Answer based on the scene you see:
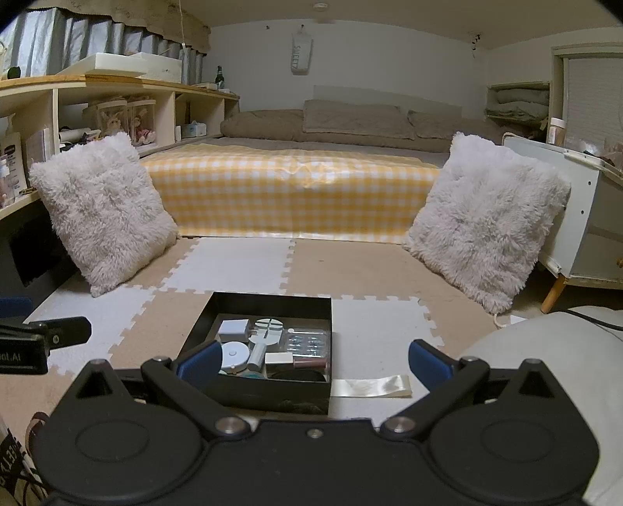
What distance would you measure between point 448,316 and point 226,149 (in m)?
0.982

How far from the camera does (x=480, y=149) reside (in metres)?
0.590

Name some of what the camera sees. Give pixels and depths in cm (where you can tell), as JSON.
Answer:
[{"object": "cream ribbon", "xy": [370, 387], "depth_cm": 38.8}, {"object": "clear blister pack", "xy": [308, 343]}, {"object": "pink tube", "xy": [310, 363], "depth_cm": 40.0}, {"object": "cushion", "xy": [545, 358]}]

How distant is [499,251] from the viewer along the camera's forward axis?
53.3cm

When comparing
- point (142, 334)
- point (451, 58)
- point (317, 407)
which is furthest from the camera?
point (451, 58)

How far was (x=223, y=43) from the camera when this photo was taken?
164.8cm

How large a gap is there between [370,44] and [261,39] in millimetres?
820

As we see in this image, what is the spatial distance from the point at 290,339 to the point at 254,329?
6.2cm

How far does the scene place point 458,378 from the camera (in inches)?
2.91

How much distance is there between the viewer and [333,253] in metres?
0.772

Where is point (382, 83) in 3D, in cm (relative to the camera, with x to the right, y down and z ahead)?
(49.1, -141.9, 184.4)

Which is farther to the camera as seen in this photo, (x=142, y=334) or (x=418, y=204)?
(x=418, y=204)

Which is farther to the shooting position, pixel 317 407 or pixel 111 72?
pixel 111 72

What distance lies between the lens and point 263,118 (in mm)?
1726

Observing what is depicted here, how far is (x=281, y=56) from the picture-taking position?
1729mm

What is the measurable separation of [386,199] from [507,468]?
30.86 inches

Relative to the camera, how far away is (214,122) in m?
1.635

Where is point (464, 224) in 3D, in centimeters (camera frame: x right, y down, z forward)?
(33.2, -10.3, 59.5)
